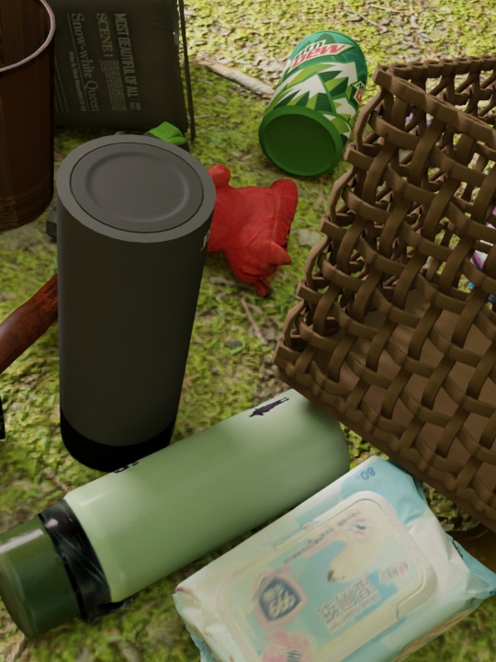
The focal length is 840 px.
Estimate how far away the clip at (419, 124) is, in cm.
89.7
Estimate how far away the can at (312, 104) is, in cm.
83.1
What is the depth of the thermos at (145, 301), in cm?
53.5
